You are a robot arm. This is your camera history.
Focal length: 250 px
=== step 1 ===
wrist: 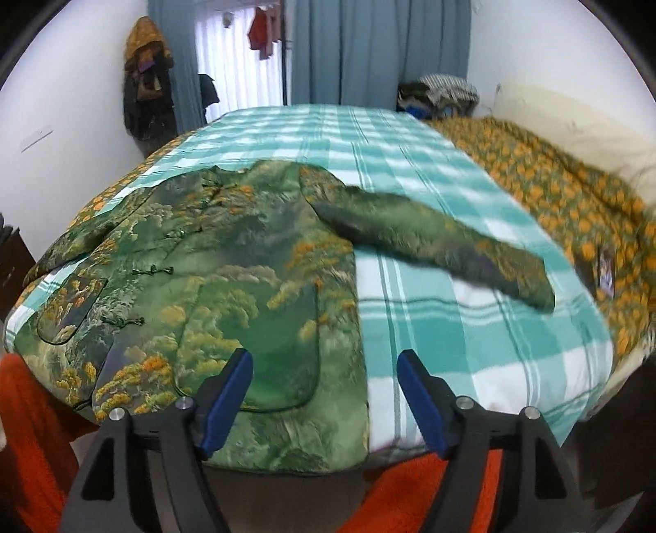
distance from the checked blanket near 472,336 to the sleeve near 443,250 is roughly 11.6 cm
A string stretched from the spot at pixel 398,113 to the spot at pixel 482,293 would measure 147.6 cm.
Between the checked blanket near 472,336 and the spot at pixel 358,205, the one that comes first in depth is the checked blanket near 472,336.
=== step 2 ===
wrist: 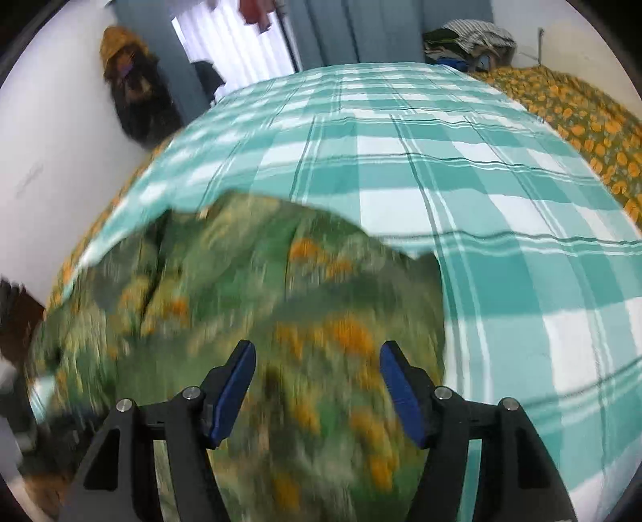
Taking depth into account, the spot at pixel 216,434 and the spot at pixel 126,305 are 25.6 cm apart.
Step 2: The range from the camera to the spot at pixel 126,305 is 22.7 cm.
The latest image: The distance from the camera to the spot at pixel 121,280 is 25.5 cm.
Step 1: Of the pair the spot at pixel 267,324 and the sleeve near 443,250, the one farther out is the sleeve near 443,250.
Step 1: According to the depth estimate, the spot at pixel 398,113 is 126.8 cm from the camera.
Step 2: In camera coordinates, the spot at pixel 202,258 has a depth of 22.4 cm.
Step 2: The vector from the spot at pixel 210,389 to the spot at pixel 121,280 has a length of 28.8 cm.
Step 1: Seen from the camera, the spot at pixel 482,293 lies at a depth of 28.8 cm.
